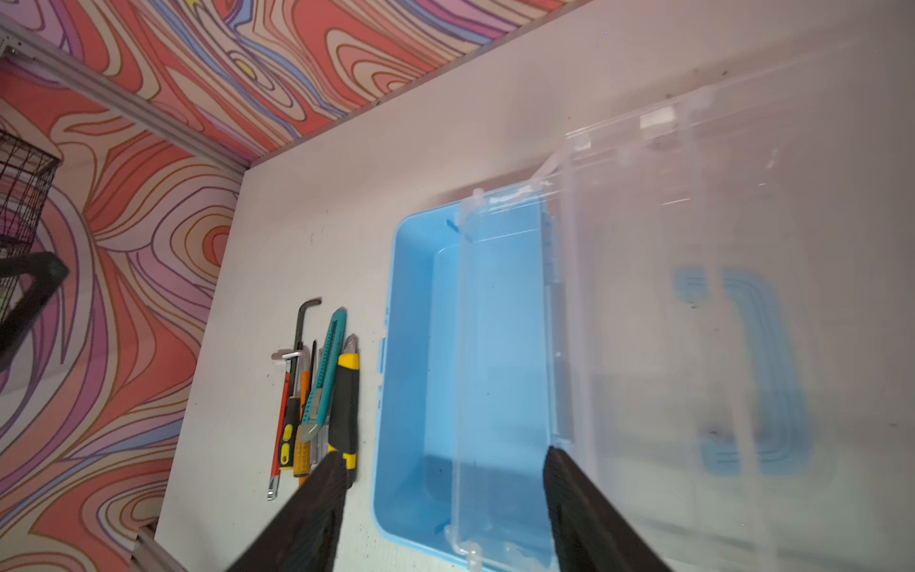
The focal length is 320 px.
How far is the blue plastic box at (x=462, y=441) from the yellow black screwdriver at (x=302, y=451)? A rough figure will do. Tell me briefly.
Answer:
roughly 22 centimetres
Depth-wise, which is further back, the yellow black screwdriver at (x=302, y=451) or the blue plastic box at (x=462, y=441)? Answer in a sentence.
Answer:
That would be the yellow black screwdriver.
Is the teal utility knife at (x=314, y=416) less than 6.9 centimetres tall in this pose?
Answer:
Yes.
